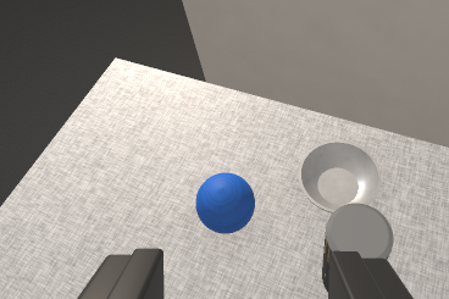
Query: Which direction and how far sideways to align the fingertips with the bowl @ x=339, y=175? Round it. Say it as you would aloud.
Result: Right: four inches
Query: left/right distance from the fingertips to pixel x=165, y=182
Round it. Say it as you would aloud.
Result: Left: four inches
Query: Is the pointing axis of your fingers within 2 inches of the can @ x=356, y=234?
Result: No
